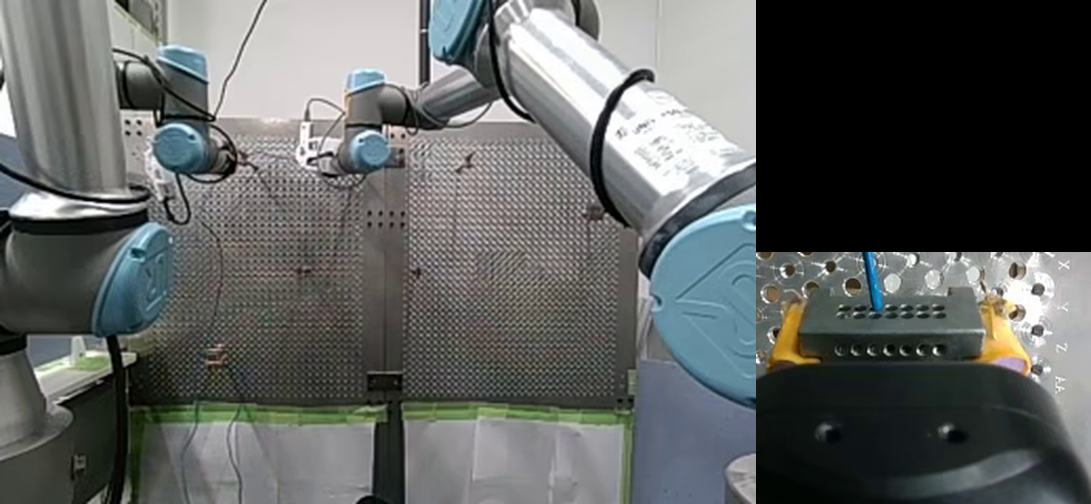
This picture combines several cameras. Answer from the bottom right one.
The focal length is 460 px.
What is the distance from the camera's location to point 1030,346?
0.246m

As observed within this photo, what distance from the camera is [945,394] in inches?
3.49

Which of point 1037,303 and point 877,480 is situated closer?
point 877,480

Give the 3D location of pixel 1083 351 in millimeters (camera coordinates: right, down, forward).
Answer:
(82, -13, 250)

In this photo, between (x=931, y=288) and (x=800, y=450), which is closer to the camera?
(x=800, y=450)

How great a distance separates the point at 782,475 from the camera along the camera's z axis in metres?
0.073

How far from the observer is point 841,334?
0.124 metres

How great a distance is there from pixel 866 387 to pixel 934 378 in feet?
0.045

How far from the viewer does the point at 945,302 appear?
5.47 inches

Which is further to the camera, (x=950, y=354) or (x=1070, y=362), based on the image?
(x=1070, y=362)

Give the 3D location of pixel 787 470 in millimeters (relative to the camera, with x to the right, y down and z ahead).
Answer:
(-22, 15, 73)

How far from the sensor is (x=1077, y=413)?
0.258 meters

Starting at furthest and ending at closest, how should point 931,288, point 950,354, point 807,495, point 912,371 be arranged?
1. point 931,288
2. point 950,354
3. point 912,371
4. point 807,495

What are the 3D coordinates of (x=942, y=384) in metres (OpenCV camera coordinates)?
(0.004, 0.001, 0.091)

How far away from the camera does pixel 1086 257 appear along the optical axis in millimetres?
239

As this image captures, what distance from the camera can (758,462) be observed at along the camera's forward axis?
0.247ft

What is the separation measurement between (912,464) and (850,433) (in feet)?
0.042

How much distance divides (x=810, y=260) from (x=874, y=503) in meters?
0.177

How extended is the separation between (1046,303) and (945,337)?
0.130m

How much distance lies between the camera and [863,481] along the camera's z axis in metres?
0.071

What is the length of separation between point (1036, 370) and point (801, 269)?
13.0 centimetres

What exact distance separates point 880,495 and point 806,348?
0.220 feet

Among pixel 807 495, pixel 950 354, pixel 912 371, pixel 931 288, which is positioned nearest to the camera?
pixel 807 495
